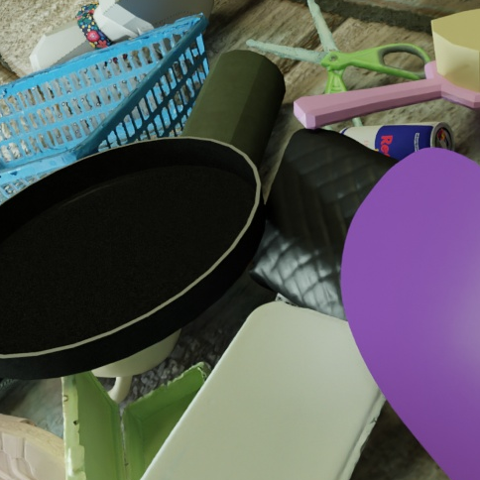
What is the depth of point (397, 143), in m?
0.679
